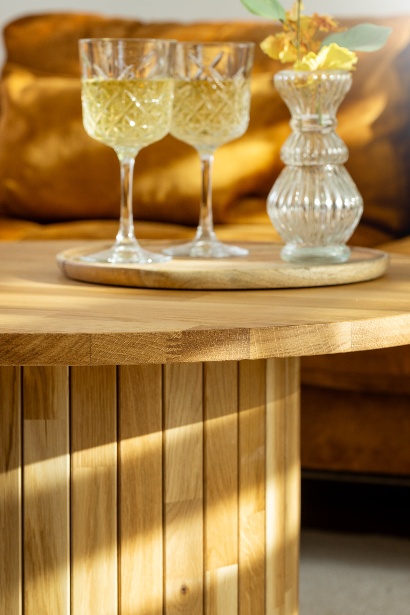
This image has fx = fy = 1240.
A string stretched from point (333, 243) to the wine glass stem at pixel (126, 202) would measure 194 mm.
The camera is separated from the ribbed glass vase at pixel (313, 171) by 1138 mm.
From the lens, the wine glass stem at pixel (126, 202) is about 1121 mm away.
